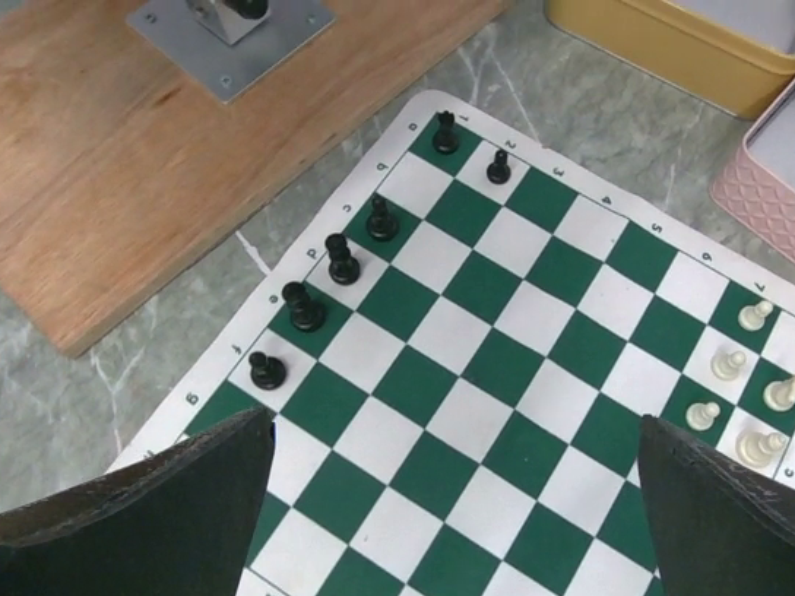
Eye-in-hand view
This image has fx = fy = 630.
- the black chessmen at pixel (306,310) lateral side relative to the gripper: left
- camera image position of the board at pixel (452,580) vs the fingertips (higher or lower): lower
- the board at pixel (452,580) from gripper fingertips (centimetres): 21.0
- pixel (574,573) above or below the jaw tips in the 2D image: below
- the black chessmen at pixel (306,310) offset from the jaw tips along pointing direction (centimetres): 16.5
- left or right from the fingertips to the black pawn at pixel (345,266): left
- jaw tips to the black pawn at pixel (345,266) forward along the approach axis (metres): 0.193
